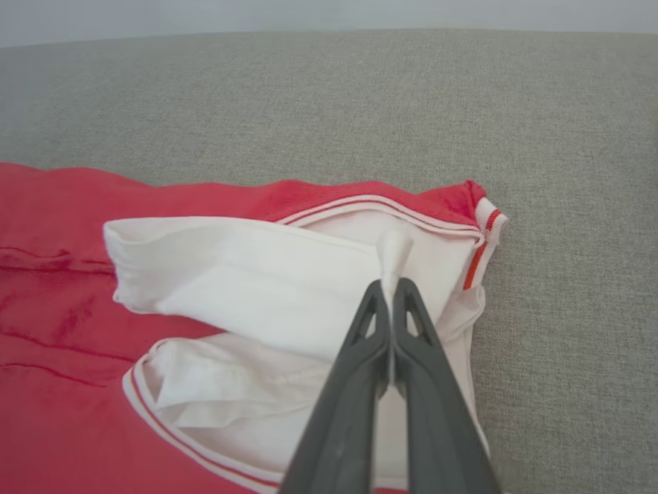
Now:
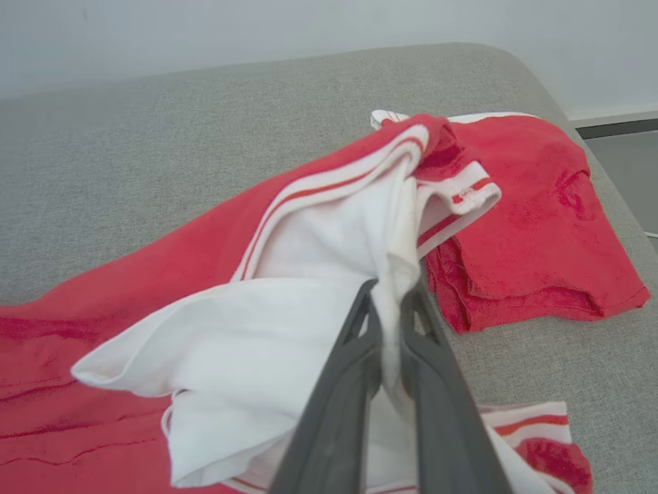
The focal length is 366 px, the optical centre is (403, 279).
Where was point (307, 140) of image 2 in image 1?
[567, 106]
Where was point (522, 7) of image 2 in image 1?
out of view
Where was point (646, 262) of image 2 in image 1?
out of view
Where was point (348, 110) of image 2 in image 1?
[616, 84]
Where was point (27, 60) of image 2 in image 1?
[265, 12]
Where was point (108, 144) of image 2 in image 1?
[346, 79]
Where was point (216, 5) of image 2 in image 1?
out of view
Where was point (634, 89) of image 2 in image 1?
out of view
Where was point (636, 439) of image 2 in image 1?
out of view
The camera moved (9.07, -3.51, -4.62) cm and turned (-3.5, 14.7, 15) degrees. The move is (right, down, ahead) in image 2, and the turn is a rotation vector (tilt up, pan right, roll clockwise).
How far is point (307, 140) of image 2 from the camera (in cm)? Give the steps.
Same point in image 1: (567, 106)
Lens distortion: small
Corrected for the turn = (567, 106) rotated by (3.5, -14.7, -15) degrees = (418, 66)
Disparity in x = 418 - 307 = 111 px
Pixels from centre = 418 - 403 = 15 px
Depth = (focal length * move right - pixels from centre * move ahead) / disparity = (366 * 9.07 - 15 * (-4.62)) / 111 = (3319.62 - (-69.3)) / 111 = 3388.92 / 111 = 30.5 cm
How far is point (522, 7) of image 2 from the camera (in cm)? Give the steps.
Same point in image 1: out of view, so can't triangulate
Depth by eye: about 53.3 cm
